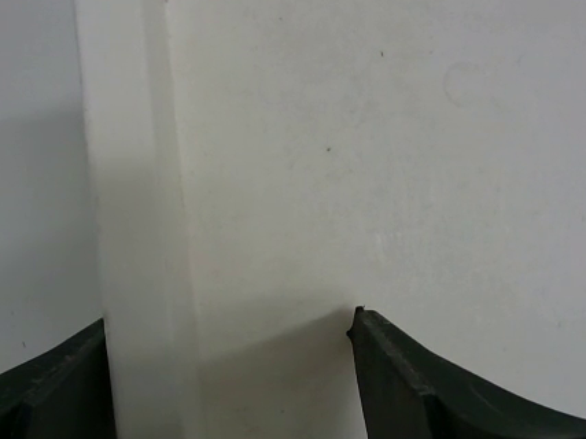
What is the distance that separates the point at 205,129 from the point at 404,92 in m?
0.059

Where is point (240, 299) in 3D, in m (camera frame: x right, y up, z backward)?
(-0.015, -0.023, -0.153)

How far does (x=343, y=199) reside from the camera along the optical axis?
15.8 cm

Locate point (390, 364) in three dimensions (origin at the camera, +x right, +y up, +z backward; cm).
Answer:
(1.9, -2.8, -10.3)

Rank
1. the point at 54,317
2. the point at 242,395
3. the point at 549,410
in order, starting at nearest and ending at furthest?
the point at 549,410 < the point at 242,395 < the point at 54,317

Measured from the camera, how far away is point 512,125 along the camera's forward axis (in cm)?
16.6

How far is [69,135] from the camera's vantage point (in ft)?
1.261

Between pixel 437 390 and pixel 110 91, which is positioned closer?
pixel 437 390

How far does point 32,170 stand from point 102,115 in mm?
300

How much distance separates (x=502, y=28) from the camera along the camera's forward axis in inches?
6.59

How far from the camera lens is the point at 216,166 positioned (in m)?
0.154

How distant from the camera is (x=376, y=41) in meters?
0.162

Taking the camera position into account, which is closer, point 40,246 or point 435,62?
point 435,62

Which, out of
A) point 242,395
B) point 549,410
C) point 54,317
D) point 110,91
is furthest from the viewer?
point 54,317

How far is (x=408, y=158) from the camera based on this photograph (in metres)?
0.161

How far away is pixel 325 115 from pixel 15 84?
1.031 feet

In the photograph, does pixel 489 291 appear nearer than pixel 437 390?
No

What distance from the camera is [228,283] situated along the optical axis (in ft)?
0.503

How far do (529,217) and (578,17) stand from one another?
6.3 centimetres

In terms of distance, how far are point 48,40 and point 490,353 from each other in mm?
368

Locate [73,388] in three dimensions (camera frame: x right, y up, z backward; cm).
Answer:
(-4.2, -3.2, -9.8)

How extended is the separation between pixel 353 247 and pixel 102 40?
8.5cm

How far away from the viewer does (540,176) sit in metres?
0.166
